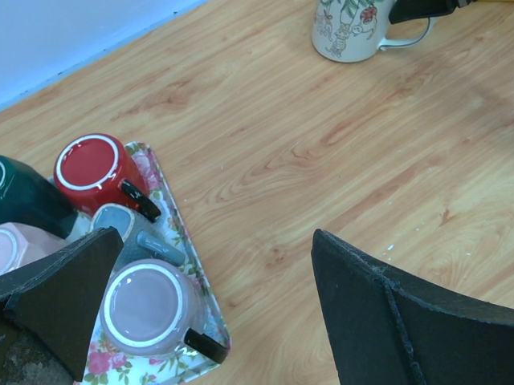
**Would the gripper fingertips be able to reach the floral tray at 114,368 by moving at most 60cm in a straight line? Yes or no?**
Yes.

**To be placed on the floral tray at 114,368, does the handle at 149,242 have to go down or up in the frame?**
Down.

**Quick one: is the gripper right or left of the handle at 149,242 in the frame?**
Right.

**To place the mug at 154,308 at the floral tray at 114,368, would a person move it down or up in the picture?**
Down.

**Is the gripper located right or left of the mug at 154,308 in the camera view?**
Right.

